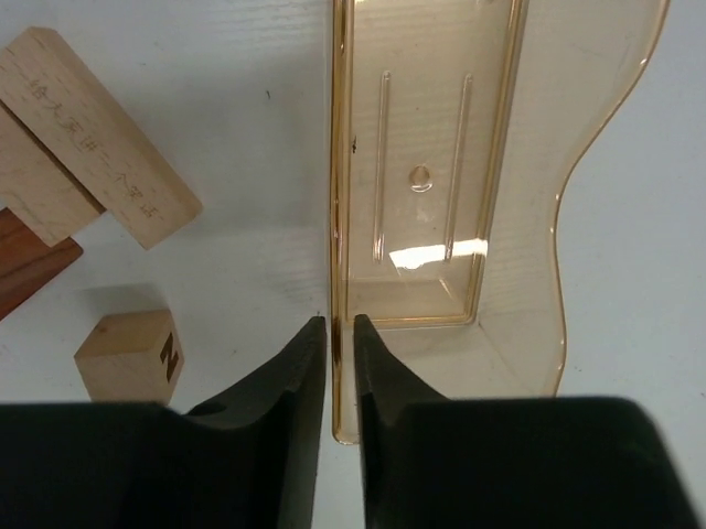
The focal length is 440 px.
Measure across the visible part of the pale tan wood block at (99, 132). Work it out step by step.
Real size ≈ 2.8 cm
Edges: (64, 163), (124, 111)
Size in pixels = √((124 − 64)² + (163 − 111)²) = 79 px
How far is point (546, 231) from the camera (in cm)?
20.0
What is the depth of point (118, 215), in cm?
16.1
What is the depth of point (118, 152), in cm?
15.0
